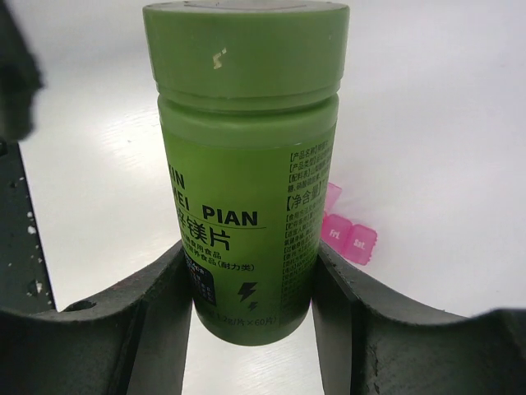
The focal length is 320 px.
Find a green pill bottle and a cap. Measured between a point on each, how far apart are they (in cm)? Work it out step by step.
Green pill bottle: pixel (249, 72), depth: about 6.3 cm
Cap: pixel (231, 53), depth: about 6.1 cm
Difference in the image plane: about 0.4 cm
Depth difference = 6.3 - 6.1 = 0.2 cm
Total distance = sqrt(difference in the image plane^2 + depth difference^2) = sqrt(0.4^2 + 0.2^2) = 0.4 cm
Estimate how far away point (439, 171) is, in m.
0.38
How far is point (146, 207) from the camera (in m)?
0.37
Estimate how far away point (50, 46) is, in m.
0.40
